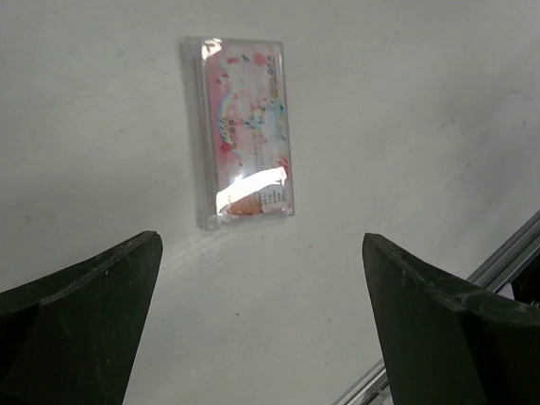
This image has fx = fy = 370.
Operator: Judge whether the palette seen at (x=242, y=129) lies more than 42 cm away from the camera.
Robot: nope
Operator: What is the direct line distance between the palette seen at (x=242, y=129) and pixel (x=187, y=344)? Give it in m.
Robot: around 0.14 m
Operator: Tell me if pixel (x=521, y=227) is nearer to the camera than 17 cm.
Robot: nope
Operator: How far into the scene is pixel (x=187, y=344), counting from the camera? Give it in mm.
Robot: around 245 mm
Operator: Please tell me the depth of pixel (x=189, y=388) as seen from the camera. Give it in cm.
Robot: around 25 cm
